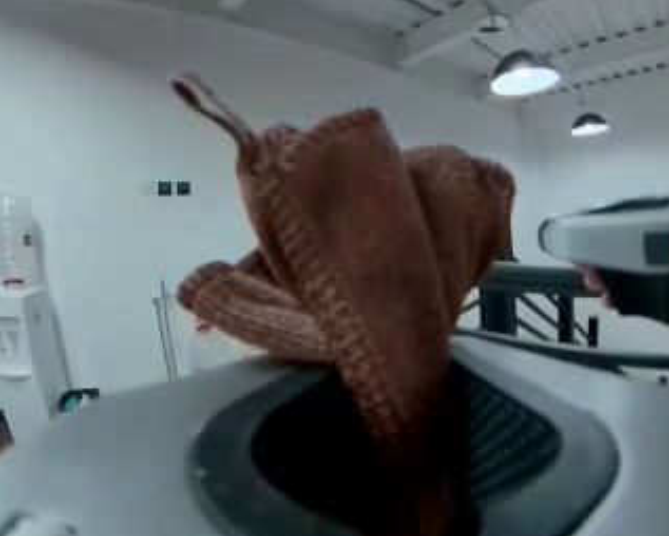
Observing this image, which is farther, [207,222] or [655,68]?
[655,68]

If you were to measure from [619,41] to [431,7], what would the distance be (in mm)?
2499

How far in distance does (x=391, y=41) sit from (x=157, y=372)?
3457 mm

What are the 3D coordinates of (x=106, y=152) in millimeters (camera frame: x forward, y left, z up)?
(1638, 1362, 591)

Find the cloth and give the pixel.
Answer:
(353, 271)

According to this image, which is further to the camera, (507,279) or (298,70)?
(298,70)

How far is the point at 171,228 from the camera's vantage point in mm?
1933

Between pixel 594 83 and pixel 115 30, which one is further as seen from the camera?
pixel 594 83

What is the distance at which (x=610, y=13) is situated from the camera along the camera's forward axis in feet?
5.742

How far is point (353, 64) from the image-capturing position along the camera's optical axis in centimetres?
248.2

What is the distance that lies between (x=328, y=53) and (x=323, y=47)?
75 millimetres

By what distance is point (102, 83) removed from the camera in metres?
1.524

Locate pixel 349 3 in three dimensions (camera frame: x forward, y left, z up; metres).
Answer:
(2.083, -0.045, 2.194)

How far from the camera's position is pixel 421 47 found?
8.091 feet

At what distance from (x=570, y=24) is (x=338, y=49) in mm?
2530

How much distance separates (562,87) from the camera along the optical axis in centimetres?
397.0

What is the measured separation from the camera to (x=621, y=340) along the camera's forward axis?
373.8 cm

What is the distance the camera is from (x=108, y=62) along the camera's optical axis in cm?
150.8
